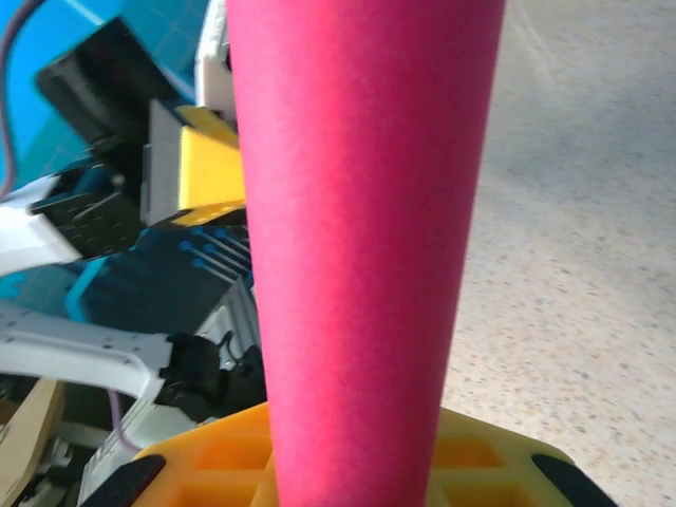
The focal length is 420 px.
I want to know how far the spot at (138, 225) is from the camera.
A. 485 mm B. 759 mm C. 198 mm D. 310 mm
D.
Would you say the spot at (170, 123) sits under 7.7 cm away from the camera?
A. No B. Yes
A.
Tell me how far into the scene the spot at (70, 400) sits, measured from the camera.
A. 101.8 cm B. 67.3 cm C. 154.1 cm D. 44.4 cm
C.
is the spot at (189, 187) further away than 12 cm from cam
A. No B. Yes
B.
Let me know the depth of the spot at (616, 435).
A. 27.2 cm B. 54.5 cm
A.
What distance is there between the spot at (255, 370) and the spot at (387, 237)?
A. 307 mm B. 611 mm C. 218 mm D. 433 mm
B.
